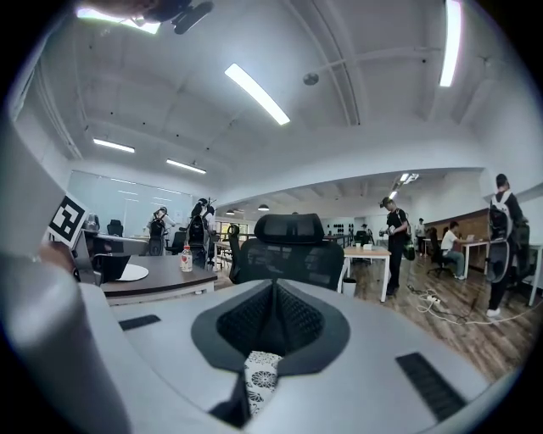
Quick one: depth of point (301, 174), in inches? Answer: 102.7 in
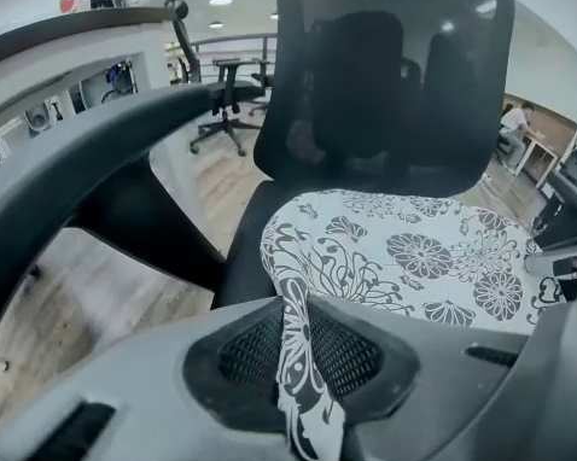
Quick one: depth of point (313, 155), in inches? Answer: 10.9 in
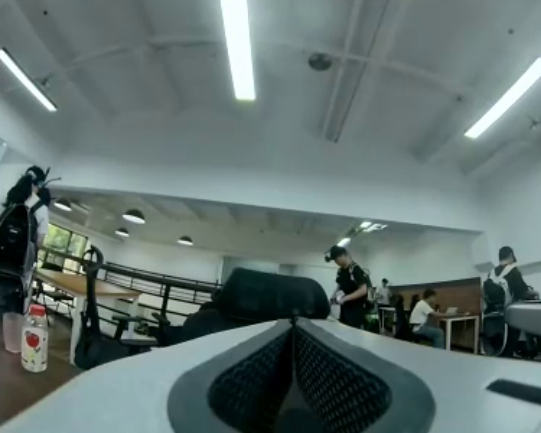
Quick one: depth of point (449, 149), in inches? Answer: 97.6 in
